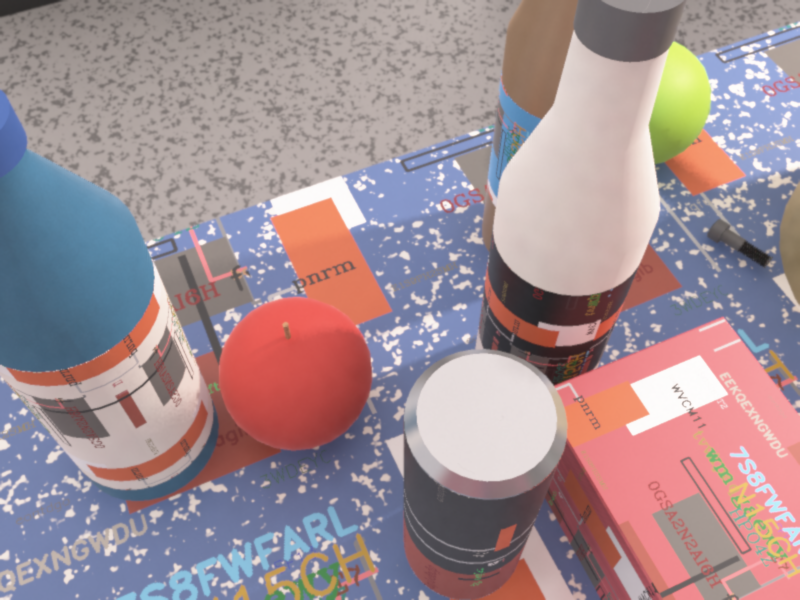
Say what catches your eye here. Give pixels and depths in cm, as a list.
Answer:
- can [477,468]: 25.5 cm
- bottle [580,195]: 28.0 cm

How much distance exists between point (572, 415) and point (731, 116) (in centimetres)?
28.5

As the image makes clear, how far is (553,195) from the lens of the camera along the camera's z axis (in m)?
0.284

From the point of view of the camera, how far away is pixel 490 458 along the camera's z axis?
0.257 meters

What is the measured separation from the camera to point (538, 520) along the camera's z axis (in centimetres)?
38.3

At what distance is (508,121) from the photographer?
38.3cm

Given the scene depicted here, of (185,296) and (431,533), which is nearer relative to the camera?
(431,533)

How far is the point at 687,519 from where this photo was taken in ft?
1.039

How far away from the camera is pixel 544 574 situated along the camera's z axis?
369mm

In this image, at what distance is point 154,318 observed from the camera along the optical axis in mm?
304

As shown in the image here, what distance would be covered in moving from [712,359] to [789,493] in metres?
0.062

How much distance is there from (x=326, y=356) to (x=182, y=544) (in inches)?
4.38

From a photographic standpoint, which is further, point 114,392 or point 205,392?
point 205,392

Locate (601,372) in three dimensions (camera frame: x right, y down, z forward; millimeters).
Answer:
(86, 31, 352)

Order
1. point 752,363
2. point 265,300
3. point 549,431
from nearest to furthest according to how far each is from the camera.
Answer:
point 549,431 → point 752,363 → point 265,300

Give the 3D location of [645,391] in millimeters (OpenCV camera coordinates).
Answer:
(103, 38, 347)

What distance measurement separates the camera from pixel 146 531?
381mm

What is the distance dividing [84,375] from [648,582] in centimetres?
21.7
